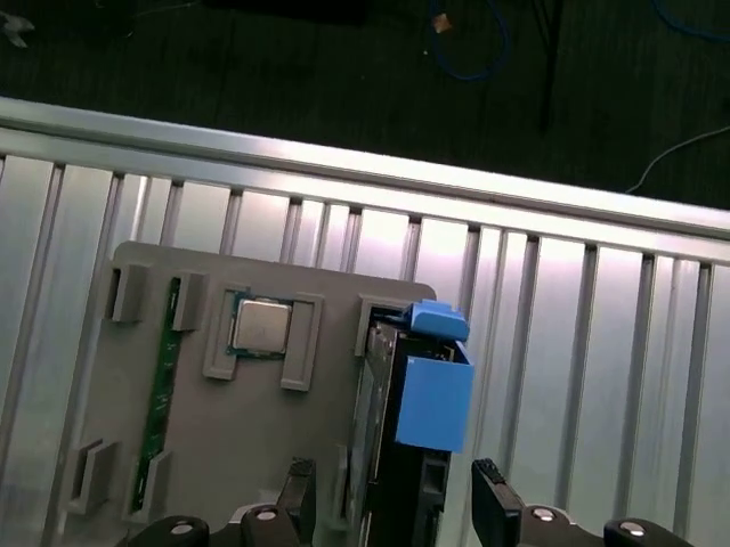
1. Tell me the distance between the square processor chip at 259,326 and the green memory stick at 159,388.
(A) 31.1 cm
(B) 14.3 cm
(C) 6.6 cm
(C)
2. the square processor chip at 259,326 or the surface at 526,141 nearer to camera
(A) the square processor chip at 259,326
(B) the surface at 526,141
(A)
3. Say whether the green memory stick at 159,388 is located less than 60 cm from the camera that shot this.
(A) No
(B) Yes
(B)
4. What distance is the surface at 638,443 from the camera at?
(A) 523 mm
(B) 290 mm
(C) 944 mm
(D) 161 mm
(B)
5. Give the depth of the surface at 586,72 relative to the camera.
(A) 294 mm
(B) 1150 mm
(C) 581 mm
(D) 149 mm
(B)
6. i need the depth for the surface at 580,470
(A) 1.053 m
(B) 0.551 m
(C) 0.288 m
(C)
